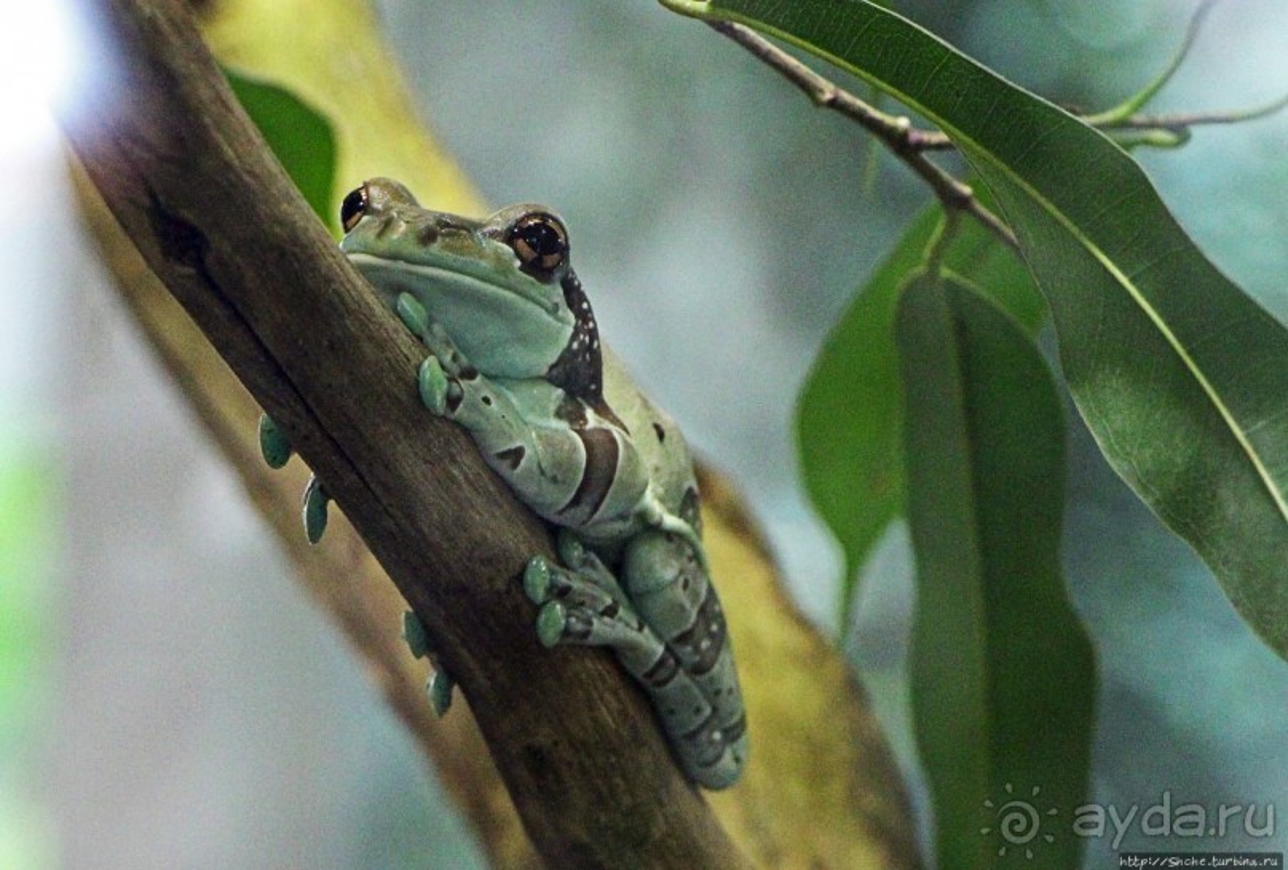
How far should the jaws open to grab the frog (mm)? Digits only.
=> 33
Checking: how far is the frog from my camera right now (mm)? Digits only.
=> 155
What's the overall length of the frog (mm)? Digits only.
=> 63
